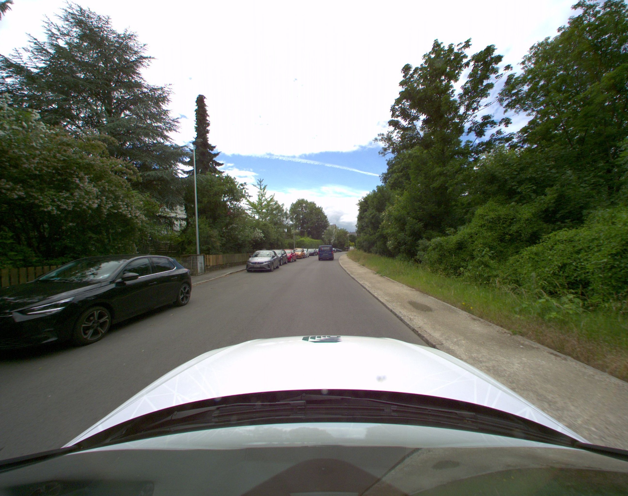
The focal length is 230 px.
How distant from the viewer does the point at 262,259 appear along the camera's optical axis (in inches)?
608

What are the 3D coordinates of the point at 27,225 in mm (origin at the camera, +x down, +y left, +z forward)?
(-626, 8603, 6934)

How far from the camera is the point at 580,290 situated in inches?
193

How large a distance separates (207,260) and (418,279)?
1256 centimetres

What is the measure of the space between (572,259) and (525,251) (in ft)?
2.90

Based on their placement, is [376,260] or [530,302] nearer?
[530,302]

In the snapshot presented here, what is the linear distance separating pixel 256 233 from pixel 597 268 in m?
24.1

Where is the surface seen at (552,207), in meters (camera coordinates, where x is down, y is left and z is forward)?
(-1.60, -9.82, 9.85)

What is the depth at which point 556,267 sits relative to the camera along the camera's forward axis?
17.4ft

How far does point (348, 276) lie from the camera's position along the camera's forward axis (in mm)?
12358

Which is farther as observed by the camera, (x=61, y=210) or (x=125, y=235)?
(x=125, y=235)

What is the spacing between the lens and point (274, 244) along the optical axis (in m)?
34.8

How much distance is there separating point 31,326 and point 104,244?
5.85 metres

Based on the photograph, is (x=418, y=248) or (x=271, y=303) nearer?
(x=271, y=303)

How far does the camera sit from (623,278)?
4.26 m

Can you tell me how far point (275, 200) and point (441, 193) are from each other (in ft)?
95.0

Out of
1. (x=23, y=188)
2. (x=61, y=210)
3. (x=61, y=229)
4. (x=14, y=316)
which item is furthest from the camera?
(x=61, y=229)

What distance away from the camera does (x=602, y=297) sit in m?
4.35

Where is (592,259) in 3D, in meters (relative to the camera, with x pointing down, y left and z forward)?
(0.24, -5.44, 4.66)

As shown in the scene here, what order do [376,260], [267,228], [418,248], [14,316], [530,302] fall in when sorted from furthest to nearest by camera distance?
1. [267,228]
2. [376,260]
3. [418,248]
4. [530,302]
5. [14,316]

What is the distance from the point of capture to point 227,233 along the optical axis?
1917cm

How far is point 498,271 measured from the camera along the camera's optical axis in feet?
26.2

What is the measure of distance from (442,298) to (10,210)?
11.2 m
